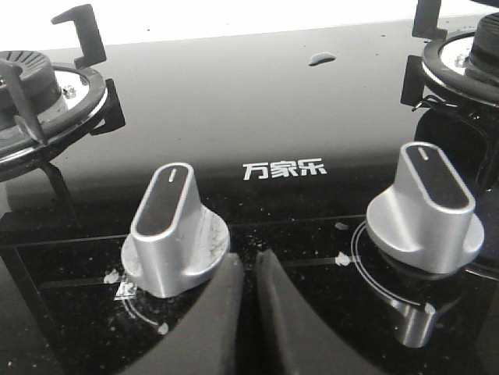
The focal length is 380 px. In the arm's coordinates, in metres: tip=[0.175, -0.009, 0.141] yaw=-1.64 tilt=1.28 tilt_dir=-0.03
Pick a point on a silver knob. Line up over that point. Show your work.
Silver knob: pixel (173, 226)
Where the gripper would land: (258, 347)
Error right in the image ≈ -0.027 m
Error up in the image ≈ 0.025 m
Image right, in the arm's axes = (cos(yaw), sin(yaw)) = (cos(-1.64), sin(-1.64)) = (-0.069, -0.998)
Image up, in the arm's axes = (-sin(yaw), cos(yaw)) = (0.998, -0.069)
Move = error right × image right + error up × image up = -0.027 × (-0.069, -0.998) + 0.025 × (0.998, -0.069) = (0.027, 0.025) m
New position = tip + move = (0.175, -0.009) + (0.027, 0.025) = (0.202, 0.016) m
Distance to move = √(0.027² + 0.025²) = 0.037 m
Lined up already (within 0.02 m)? 0.037 ≥ 0.02, so no
